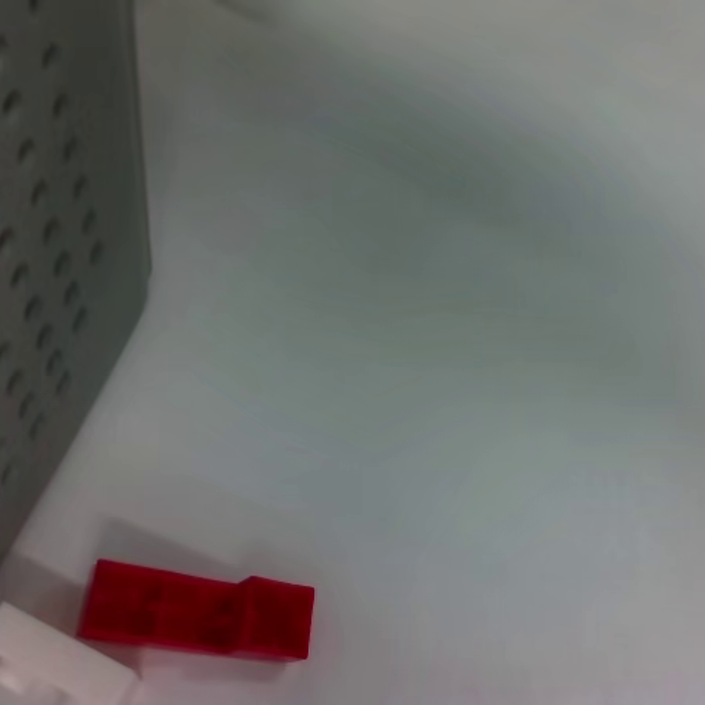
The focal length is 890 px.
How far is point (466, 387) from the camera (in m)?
0.23
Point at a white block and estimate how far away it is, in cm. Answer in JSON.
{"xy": [47, 660], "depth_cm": 18.0}
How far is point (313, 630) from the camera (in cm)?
20.3
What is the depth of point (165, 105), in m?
0.26
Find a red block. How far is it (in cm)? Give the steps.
Position in the image: (197, 608)
Endpoints: (86, 599), (312, 625)
Apparent span = √((312 − 86)² + (625 − 599)²) = 227 px
Real span ≈ 4.8 cm
Distance from the camera = focal length × real span / apparent span = 890 × 4.8 / 227 = 18.8 cm
